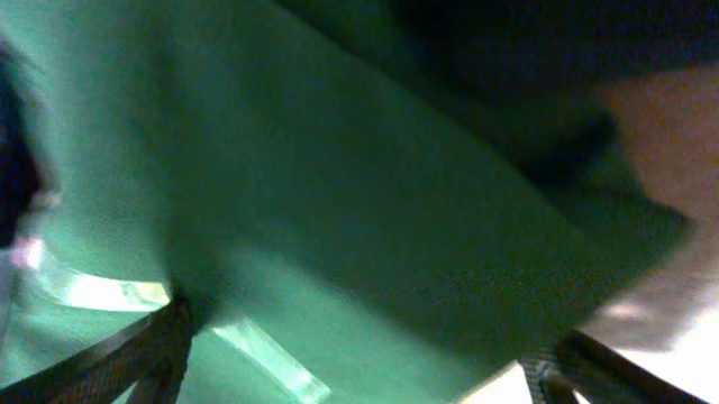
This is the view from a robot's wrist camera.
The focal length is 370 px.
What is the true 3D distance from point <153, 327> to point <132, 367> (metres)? approximately 0.010 m
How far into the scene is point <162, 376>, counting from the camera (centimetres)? approximately 8.1 cm
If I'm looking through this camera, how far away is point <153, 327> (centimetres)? approximately 7.5 cm
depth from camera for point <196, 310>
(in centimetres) approximately 11.0 cm
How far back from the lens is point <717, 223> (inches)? approximately 2.7 in
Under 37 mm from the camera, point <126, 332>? no
